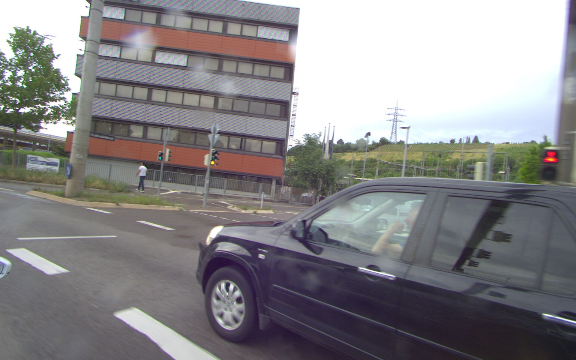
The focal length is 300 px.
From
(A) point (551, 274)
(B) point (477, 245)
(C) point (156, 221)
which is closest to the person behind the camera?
(B) point (477, 245)

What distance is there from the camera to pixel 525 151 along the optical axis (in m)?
27.3

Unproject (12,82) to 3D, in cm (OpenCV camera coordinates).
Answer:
(-1570, -575, 1679)

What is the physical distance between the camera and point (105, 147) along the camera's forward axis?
3128 centimetres

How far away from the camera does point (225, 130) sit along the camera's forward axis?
31.6m

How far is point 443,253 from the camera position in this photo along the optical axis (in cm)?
304

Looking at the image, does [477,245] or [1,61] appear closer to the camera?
[477,245]

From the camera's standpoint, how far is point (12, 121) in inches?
665

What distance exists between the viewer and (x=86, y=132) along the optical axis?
463 inches

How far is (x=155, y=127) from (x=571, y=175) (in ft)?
109

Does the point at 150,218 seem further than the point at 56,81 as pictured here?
No

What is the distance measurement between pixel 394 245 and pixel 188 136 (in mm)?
31633

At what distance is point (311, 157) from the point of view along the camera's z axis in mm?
30669

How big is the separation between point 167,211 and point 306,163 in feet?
76.0

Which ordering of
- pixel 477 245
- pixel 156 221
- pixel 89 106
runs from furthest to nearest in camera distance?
pixel 89 106 → pixel 156 221 → pixel 477 245

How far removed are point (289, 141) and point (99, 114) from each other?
35.6 m

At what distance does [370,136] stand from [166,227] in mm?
32987

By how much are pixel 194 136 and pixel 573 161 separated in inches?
1228

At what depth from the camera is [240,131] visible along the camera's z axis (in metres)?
31.6

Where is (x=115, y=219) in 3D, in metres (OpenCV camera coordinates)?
(-5.12, 0.90, 8.72)

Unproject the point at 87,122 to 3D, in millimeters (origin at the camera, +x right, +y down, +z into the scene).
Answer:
(-8023, -2492, 11758)

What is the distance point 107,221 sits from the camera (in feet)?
27.6

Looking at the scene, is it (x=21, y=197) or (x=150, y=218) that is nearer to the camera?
(x=150, y=218)
